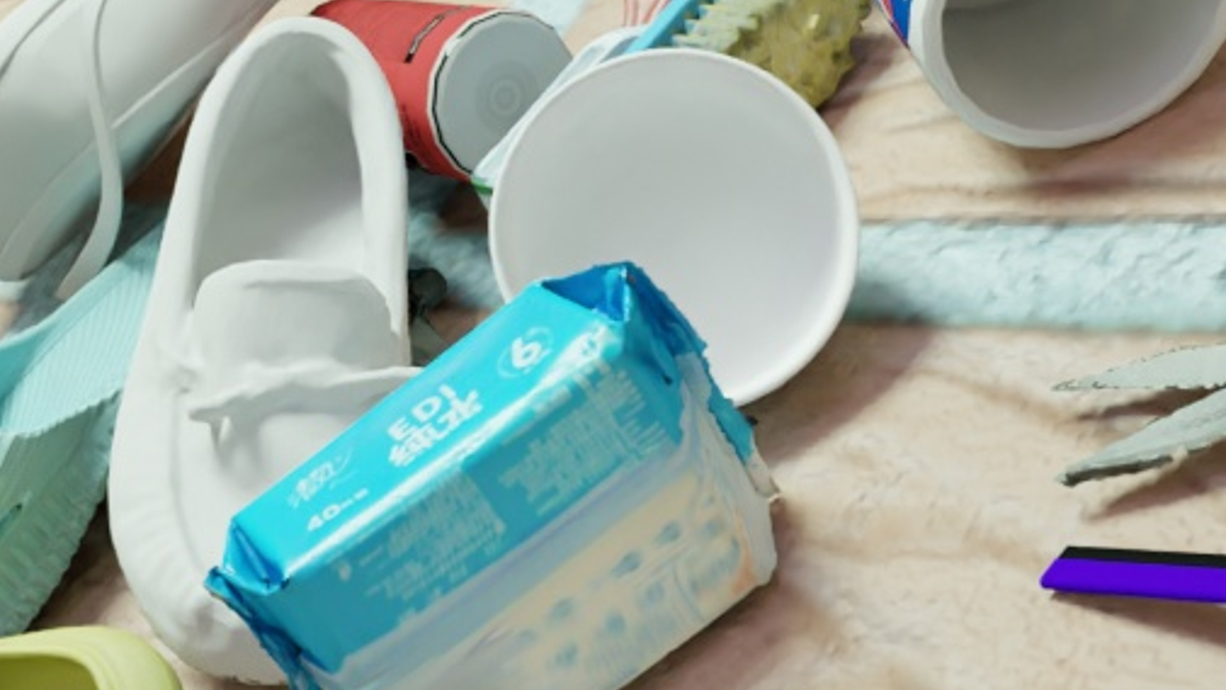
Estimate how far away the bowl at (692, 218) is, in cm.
65.1
